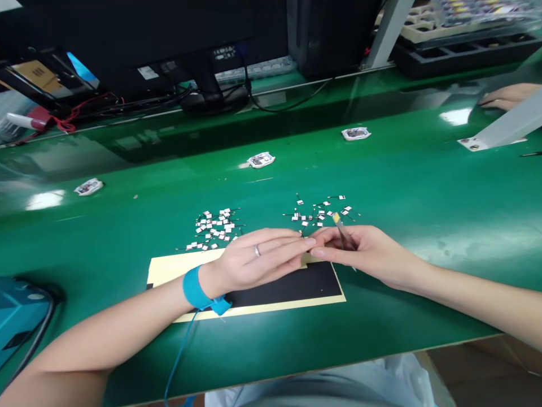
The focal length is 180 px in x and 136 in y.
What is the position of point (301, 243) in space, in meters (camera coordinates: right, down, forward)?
(0.025, 0.044, 0.144)

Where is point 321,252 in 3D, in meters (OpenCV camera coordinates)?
(0.051, 0.065, 0.173)

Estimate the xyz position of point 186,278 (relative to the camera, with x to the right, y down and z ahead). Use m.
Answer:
(-0.095, 0.112, 0.195)

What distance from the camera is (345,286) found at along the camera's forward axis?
0.719 ft

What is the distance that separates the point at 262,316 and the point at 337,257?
144 millimetres

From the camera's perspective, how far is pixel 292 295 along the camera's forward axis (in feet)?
0.719

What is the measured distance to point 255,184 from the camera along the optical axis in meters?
0.330

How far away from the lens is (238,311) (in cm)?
21.8

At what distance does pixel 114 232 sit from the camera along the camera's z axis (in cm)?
30.9

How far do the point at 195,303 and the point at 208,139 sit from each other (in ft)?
2.139

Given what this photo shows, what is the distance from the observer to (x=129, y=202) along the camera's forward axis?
0.347 meters

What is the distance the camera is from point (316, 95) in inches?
17.30

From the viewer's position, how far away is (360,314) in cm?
20.0

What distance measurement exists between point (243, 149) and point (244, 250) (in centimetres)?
31.2

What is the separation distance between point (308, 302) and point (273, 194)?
213mm

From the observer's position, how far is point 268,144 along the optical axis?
0.385 meters
